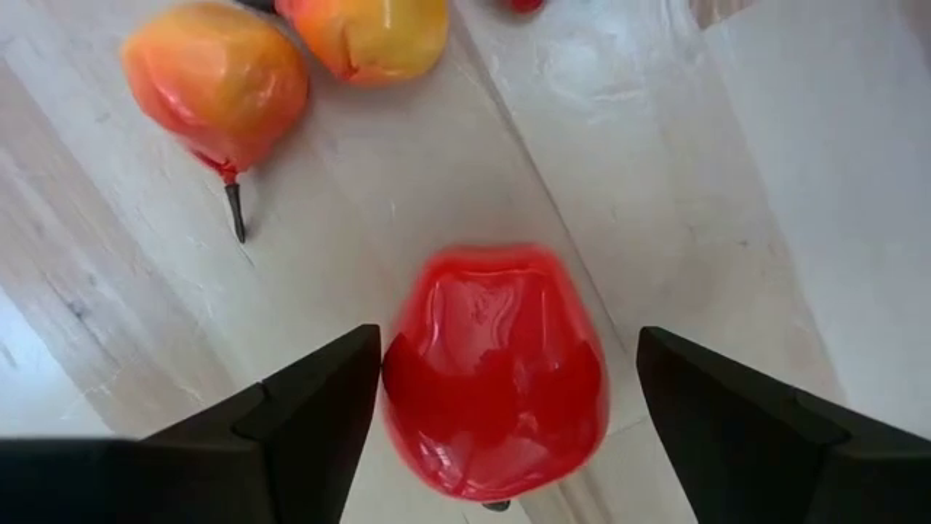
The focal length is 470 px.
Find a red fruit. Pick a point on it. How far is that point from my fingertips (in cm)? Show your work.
Where the fingertips would meet: pixel (513, 346), depth ≈ 10.9 cm
Red fruit: pixel (495, 366), depth ≈ 9.4 cm
Ahead = object depth - fingertip depth = 9.4 - 10.9 = -1.5 cm
Right of the fingertips ≈ -0.5 cm
Down from the fingertips ≈ 0.1 cm
Distance = √(ahead² + right² + down²) = √((-1.5)² + (-0.5)² + 0.1²) = 1.6 cm
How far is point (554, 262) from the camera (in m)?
0.102
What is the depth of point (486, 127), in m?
0.107
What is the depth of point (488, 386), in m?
0.094
